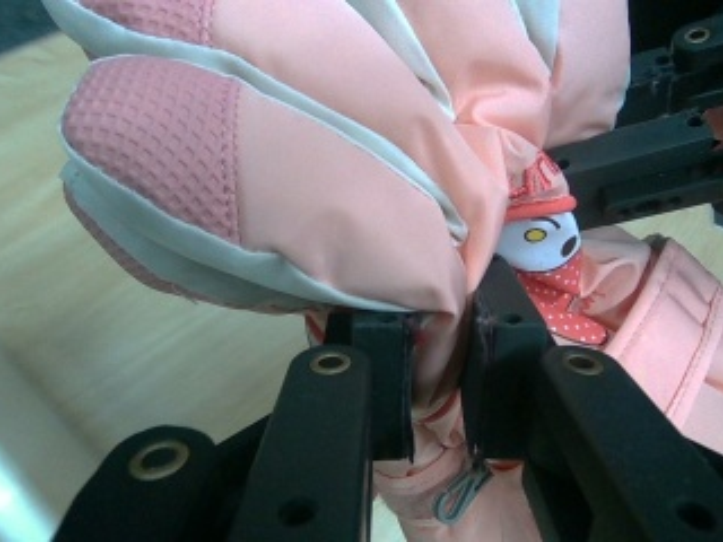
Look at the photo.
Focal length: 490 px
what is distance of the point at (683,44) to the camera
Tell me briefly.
Approximately 11 cm.
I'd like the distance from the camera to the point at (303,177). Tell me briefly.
Roughly 7 cm.
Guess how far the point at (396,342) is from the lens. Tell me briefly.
Estimated at 8 cm.
